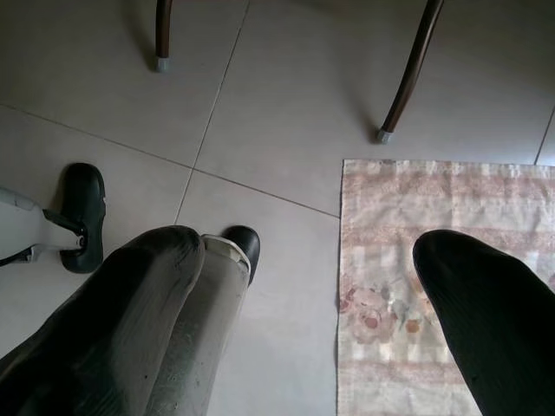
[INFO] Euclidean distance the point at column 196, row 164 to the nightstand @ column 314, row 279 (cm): Nightstand not visible
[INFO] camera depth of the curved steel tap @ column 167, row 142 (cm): Can't see any curved steel tap
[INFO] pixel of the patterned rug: column 381, row 260
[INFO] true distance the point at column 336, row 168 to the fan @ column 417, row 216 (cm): Not in frame
